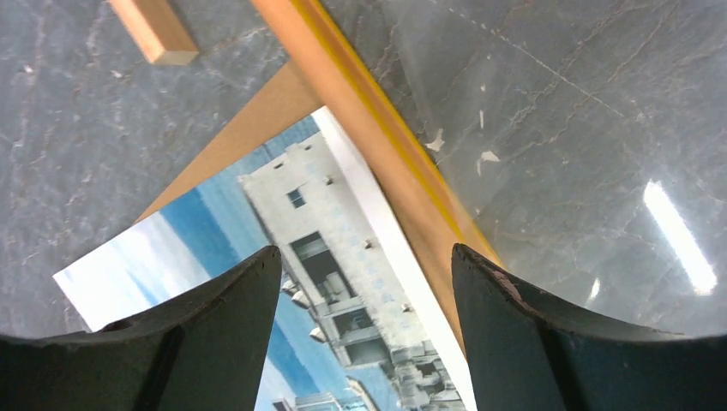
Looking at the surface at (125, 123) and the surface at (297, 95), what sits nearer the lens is the surface at (297, 95).
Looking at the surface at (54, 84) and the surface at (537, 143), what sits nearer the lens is the surface at (537, 143).
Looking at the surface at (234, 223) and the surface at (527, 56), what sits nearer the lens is the surface at (527, 56).
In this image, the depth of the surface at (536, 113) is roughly 0.156 m.
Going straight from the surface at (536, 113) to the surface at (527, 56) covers 0.023 m.
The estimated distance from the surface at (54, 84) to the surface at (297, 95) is 0.183 m.
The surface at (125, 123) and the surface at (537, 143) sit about 0.241 m from each other.
